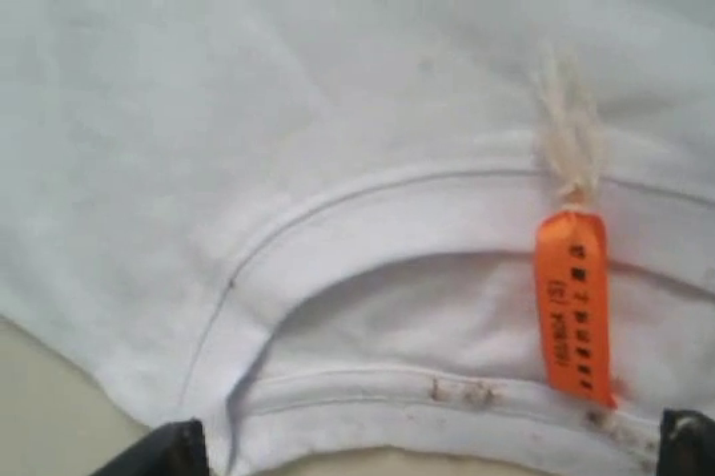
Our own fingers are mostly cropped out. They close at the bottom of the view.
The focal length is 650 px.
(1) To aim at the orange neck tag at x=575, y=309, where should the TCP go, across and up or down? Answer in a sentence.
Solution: The lateral and vertical move bringing the gripper in line with the orange neck tag at x=575, y=309 is 1.1 in to the right and 0.9 in up.
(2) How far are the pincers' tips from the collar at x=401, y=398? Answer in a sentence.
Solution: The collar at x=401, y=398 lies roughly 2.0 in from the fingertips.
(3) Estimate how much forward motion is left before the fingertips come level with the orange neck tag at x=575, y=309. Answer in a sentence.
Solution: To be level with the orange neck tag at x=575, y=309, the gripper must still advance 0.8 in.
